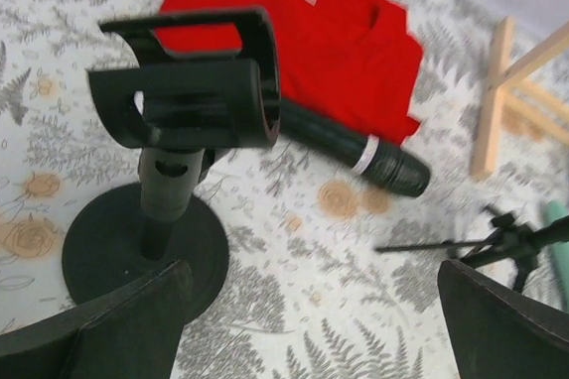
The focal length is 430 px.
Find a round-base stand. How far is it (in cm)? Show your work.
Position in the image: (105, 263)
Edge pixels: (66, 236), (227, 263)
Size in the image = sqrt((227 - 66)^2 + (263 - 236)^2) = 163 px
Actual size ≈ 10.9 cm
Distance = focal length * actual size / size in the image = 430 * 10.9 / 163 = 28.8 cm
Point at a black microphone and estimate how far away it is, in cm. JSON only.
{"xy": [377, 161], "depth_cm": 38.2}
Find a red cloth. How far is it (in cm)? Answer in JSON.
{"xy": [348, 52], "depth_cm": 42.7}
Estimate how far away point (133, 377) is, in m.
0.10
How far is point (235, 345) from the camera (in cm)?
31.6
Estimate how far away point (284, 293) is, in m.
0.34
